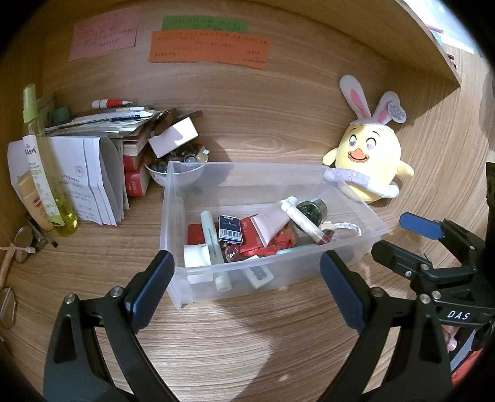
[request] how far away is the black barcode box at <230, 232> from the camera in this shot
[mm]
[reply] Approx. 224 millimetres.
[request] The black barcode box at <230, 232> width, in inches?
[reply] Approx. 1.1 inches.
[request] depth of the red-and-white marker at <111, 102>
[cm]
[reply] Approx. 23.5 centimetres.
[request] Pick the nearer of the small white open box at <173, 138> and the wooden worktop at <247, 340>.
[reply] The wooden worktop.
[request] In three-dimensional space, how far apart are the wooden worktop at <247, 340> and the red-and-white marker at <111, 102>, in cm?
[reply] Approx. 39.4 centimetres.
